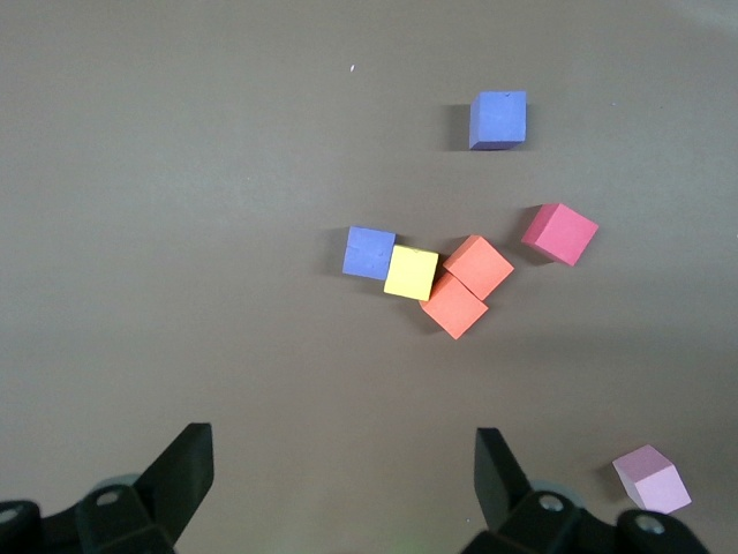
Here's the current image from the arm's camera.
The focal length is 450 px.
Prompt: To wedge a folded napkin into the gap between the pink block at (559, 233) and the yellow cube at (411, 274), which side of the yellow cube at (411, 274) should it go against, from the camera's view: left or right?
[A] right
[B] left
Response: [A] right

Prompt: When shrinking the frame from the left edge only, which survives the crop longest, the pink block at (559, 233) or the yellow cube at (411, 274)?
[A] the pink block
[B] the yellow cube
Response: [A] the pink block

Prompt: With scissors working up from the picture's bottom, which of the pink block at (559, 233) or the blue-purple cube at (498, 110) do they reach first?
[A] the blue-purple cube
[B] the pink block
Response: [B] the pink block

